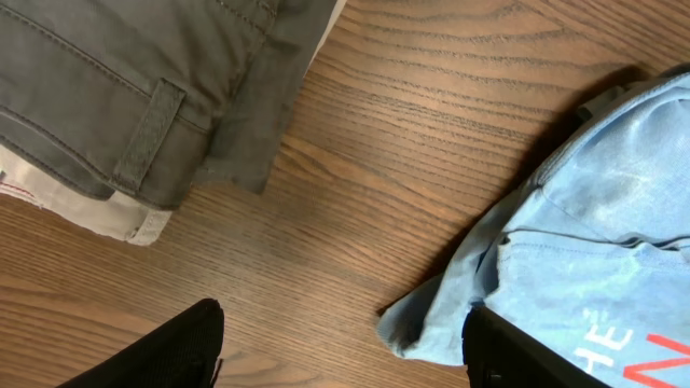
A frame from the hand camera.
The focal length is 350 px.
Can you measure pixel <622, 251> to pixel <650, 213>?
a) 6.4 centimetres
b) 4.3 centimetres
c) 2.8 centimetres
c) 2.8 centimetres

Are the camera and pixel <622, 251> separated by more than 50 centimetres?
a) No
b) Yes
a) No

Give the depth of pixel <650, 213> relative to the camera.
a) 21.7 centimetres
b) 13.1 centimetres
a) 21.7 centimetres

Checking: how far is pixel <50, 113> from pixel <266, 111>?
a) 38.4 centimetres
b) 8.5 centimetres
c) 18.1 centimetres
b) 8.5 centimetres

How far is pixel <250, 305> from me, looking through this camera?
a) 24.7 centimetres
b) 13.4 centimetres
a) 24.7 centimetres

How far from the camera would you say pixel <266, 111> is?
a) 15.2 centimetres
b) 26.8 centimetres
a) 15.2 centimetres

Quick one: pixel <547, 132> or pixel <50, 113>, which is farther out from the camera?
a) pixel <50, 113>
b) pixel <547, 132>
b) pixel <547, 132>

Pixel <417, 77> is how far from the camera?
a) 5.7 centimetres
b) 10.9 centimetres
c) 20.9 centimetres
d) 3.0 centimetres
c) 20.9 centimetres

